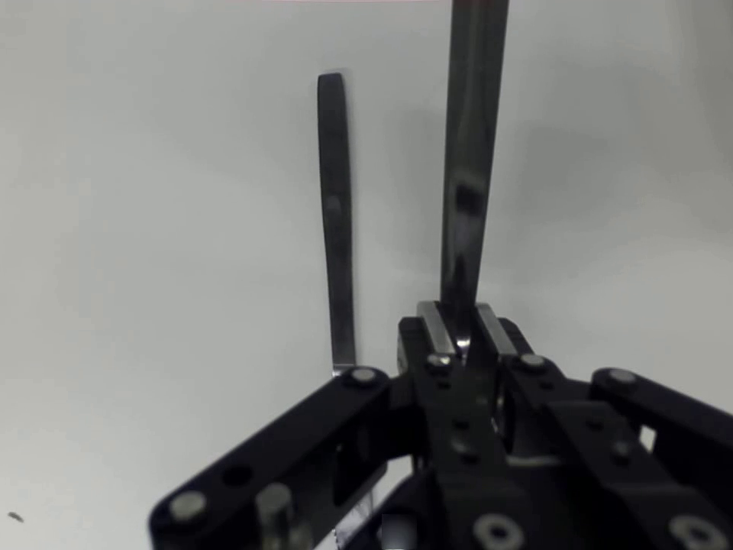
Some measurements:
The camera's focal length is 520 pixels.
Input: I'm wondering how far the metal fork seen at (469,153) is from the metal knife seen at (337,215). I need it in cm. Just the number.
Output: 6.3
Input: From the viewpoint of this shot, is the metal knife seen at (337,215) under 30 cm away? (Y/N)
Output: Y
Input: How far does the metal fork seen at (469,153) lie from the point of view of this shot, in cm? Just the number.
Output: 15.3
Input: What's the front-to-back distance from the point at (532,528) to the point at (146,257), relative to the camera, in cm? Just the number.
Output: 14.2
